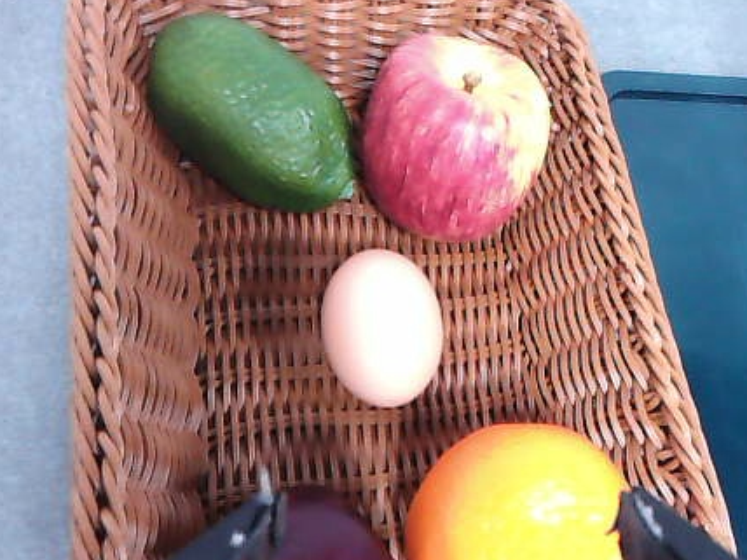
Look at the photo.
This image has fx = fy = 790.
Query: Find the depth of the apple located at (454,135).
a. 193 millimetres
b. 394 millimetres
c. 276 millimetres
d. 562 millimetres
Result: c
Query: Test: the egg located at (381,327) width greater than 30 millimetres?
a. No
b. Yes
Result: b
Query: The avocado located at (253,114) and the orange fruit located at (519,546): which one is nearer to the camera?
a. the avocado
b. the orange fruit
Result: b
